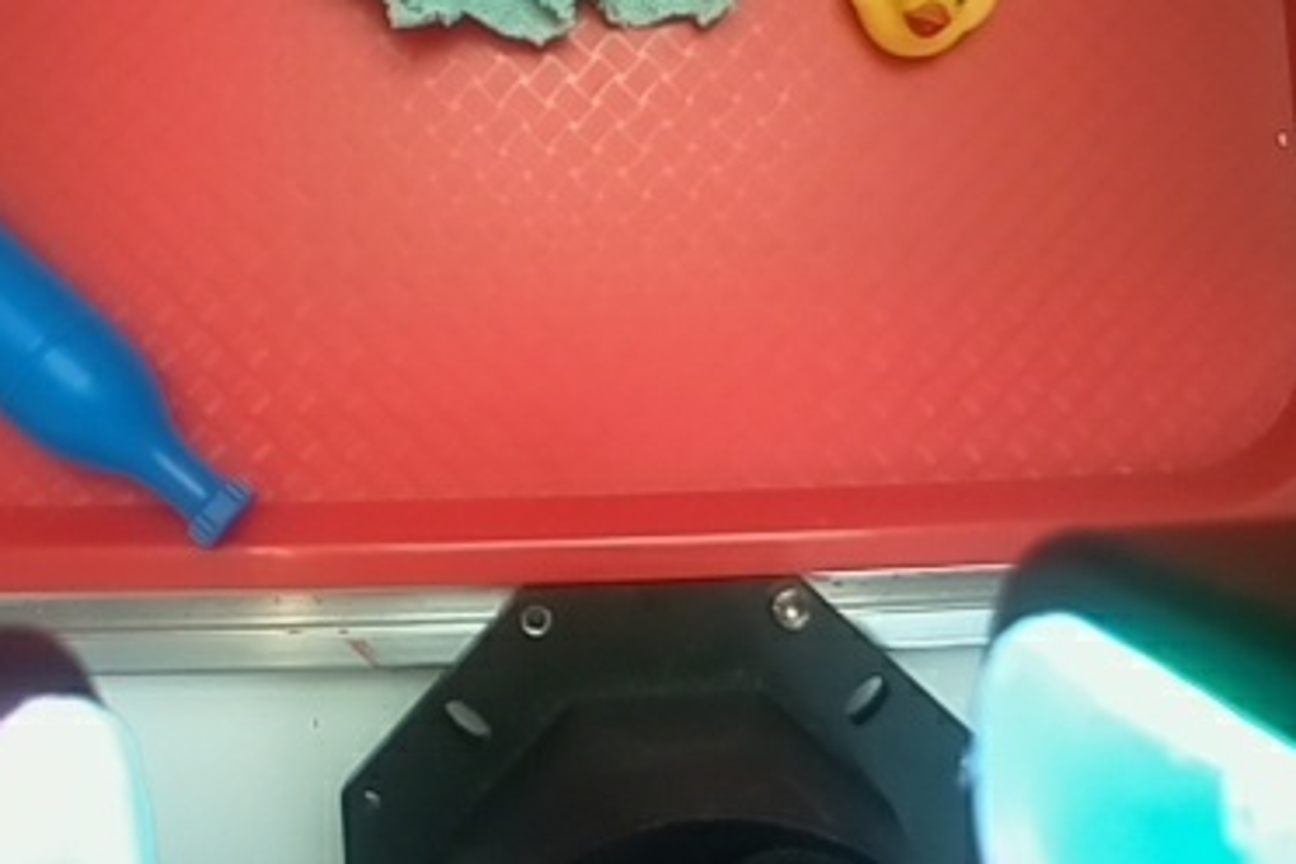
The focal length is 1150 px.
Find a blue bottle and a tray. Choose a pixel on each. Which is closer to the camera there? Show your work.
Blue bottle: pixel (33, 350), depth ≈ 25.6 cm
Tray: pixel (562, 242), depth ≈ 28.2 cm
Comparison: 25.6 < 28.2
Closer to the camera: blue bottle
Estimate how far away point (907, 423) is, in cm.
28.2
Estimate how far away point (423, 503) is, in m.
0.278
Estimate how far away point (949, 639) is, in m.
0.285
